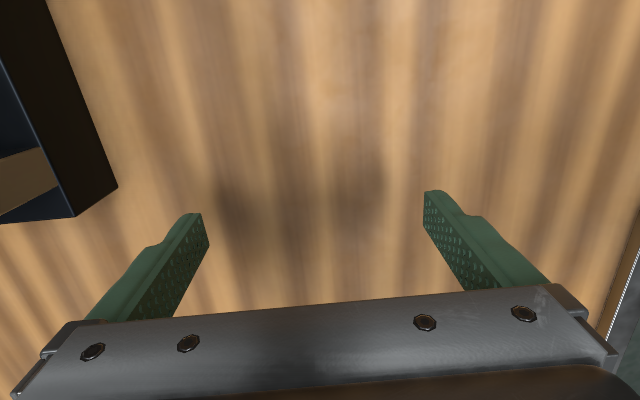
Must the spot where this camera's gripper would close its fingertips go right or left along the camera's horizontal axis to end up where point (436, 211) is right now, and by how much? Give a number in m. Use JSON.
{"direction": "right", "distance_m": 0.055}

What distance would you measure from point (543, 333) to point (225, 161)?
0.715ft

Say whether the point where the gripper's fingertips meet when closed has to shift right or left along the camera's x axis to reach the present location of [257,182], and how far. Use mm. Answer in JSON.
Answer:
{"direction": "left", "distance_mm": 45}

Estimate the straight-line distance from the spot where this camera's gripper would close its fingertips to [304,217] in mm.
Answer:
97

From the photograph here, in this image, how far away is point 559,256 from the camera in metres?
0.278

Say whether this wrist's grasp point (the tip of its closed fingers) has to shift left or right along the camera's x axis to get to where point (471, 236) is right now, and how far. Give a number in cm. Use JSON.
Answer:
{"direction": "right", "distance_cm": 5.9}

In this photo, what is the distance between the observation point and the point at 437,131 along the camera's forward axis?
0.760 feet

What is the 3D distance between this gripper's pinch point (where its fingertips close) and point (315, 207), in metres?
0.093

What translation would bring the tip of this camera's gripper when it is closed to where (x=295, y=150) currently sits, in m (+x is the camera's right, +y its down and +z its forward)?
(-0.015, -0.046, 0.073)

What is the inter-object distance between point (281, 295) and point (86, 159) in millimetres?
185

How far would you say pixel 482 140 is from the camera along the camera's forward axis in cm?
23.5

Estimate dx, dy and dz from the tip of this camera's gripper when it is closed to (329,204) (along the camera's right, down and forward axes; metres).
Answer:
(0.011, -0.006, 0.092)

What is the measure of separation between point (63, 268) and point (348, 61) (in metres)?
0.294

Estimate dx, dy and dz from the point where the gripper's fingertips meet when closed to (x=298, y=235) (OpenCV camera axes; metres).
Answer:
(-0.015, 0.020, 0.104)

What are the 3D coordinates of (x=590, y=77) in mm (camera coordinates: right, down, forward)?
(183, -83, 217)

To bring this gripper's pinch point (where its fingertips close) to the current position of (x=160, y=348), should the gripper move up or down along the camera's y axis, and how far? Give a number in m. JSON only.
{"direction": "down", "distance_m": 0.022}

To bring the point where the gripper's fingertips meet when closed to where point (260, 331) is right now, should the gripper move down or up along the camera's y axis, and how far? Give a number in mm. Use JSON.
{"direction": "down", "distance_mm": 19}

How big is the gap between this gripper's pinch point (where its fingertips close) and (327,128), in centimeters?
9.1

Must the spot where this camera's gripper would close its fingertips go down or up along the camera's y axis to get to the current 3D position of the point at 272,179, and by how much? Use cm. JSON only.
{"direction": "up", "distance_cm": 2.5}

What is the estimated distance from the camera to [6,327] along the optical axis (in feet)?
1.009
